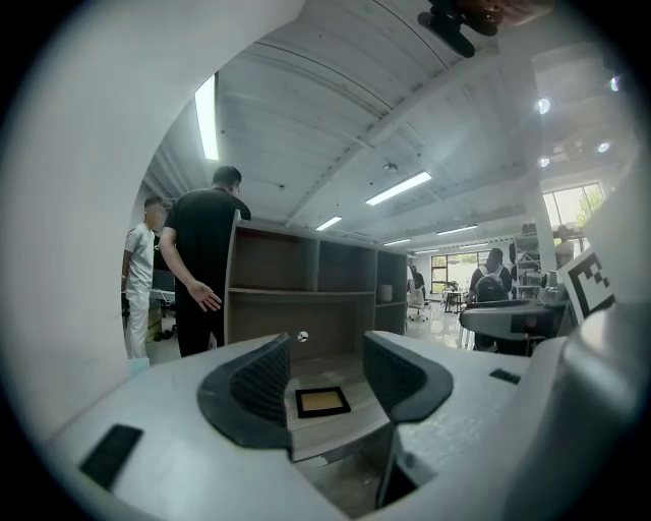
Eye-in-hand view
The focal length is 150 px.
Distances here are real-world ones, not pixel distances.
The distance of the spot at (315, 344) from the spot at (249, 146) is about 2.62 m.
The depth of the spot at (315, 344) is 0.69 m.
A string stretched from the spot at (206, 240) to the spot at (461, 192) would measure 3.69 m.
Measured from the camera, the spot at (381, 170) is 2.27 m away.
Seen from the camera, the spot at (249, 146) lies at a depth of 1.84 m.
From the lens, the spot at (333, 386) is about 0.47 m away.
The distance between the lens and the spot at (206, 240) is 0.54 m.
